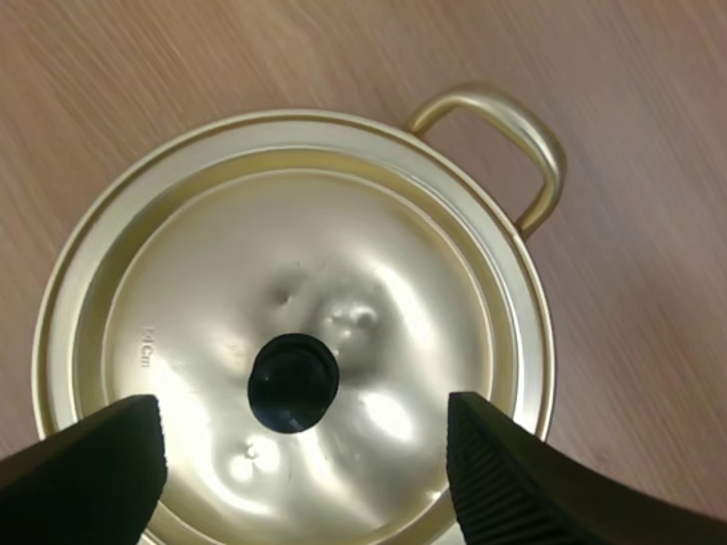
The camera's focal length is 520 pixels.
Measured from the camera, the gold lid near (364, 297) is 17.4 cm away.
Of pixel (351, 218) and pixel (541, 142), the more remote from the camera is pixel (351, 218).
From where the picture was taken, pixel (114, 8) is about 23.4 cm away.
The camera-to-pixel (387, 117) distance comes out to 23.9 cm.
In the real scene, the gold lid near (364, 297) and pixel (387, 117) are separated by 10.3 cm, point to point.
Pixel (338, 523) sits 17.0 cm from the camera.
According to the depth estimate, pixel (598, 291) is 24.2 cm from the camera.
